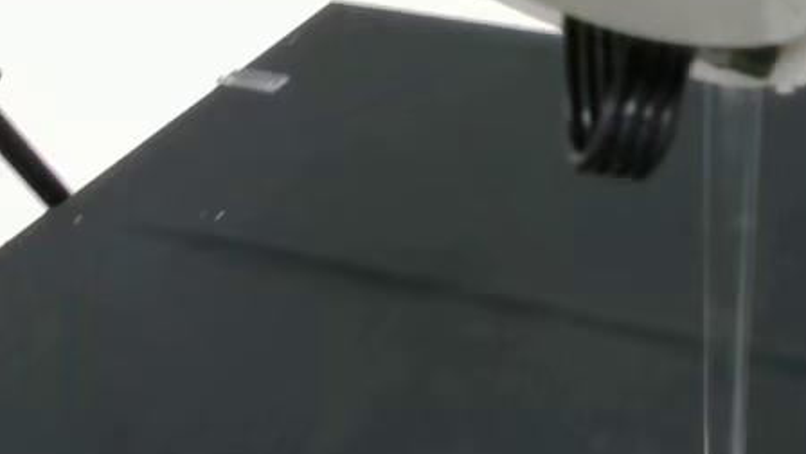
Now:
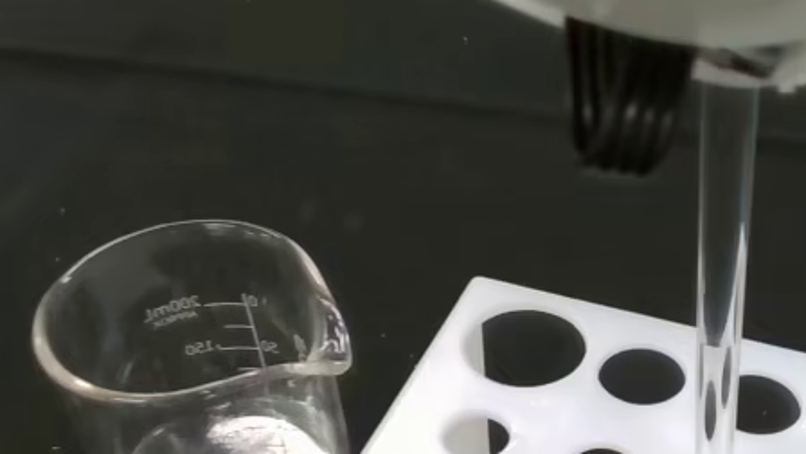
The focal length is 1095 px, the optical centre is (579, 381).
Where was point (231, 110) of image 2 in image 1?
[530, 338]
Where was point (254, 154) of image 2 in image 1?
[553, 384]
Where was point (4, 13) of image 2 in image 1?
[331, 226]
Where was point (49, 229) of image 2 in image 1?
[381, 446]
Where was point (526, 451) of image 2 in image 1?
out of view
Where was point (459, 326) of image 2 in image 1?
out of view
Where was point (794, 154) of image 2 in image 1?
out of view
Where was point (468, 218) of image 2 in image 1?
out of view
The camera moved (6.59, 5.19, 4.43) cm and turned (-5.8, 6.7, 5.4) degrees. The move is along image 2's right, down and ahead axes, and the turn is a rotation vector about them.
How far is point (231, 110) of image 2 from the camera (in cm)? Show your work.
In image 1: (530, 338)
Lens distortion: small
Corrected for the turn = (530, 338) rotated by (5.8, -6.7, -5.4) degrees = (390, 236)
Disparity in x = 390 - 231 = 159 px
Pixels from centre = 390 - 579 = -189 px
Depth = (focal length * move right - pixels from centre * move ahead) / disparity = (1095 * 6.59 - (-189) * 4.43) / 159 = (7216.05 - (-837.27)) / 159 = 8053.32 / 159 = 50.6 cm
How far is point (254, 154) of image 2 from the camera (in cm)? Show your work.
In image 1: (553, 384)
Lens distortion: small
Corrected for the turn = (553, 384) rotated by (5.8, -6.7, -5.4) degrees = (419, 281)
Disparity in x = 419 - 254 = 165 px
Pixels from centre = 419 - 579 = -160 px
Depth = (focal length * move right - pixels from centre * move ahead) / disparity = (1095 * 6.59 - (-160) * 4.43) / 165 = (7216.05 - (-708.8)) / 165 = 7924.85 / 165 = 48.0 cm
